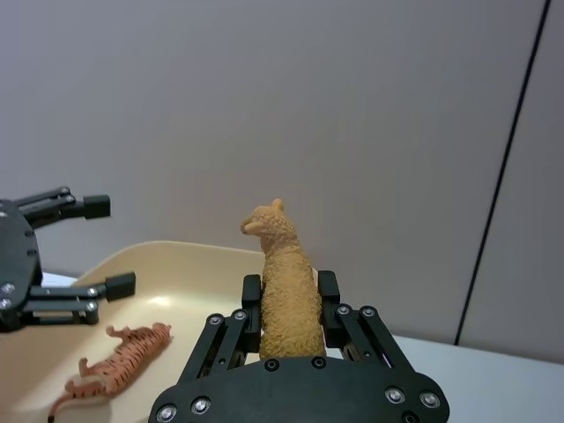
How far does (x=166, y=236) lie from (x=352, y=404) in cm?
37.7

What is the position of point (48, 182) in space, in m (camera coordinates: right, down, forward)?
(-0.302, -0.037, 0.441)

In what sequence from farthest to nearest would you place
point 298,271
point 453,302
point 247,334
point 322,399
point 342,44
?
point 453,302
point 342,44
point 298,271
point 247,334
point 322,399

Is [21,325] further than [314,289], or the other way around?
[21,325]

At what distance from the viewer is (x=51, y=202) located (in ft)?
0.823

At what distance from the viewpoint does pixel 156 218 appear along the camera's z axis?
1.407ft

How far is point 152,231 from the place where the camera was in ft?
1.438

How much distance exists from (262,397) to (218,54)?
316 millimetres

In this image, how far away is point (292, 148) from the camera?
14.03 inches

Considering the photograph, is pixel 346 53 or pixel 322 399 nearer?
pixel 322 399

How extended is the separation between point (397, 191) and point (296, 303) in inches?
9.25

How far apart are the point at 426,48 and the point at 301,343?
27.3 cm

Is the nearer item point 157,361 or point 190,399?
point 190,399

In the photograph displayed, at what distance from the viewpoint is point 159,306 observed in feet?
1.400

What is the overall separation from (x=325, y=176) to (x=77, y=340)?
30.8cm

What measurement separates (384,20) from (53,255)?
512 mm

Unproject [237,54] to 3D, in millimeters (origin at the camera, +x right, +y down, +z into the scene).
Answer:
(-44, -150, 329)

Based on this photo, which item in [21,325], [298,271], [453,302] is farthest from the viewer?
[453,302]

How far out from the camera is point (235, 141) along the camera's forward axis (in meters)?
0.366

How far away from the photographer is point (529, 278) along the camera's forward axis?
1.169 ft

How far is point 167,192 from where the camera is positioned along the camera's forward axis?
16.15 inches

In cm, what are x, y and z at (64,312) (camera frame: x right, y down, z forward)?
(-12.8, 5.9, 20.1)

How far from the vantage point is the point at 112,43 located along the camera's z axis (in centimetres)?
35.2
